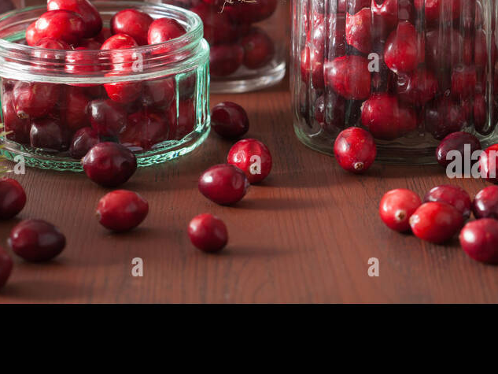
Query: From this vantage point, how far off is the large glass jar with lid @ (399, 3), in centimetres? Roughly is fine.
Result: 64
Query: Judging from the image, how far is the large glass jar with lid @ (399, 3) from the open glass bowl @ (96, 90), in centimetres? Roughly is fine.
Result: 12
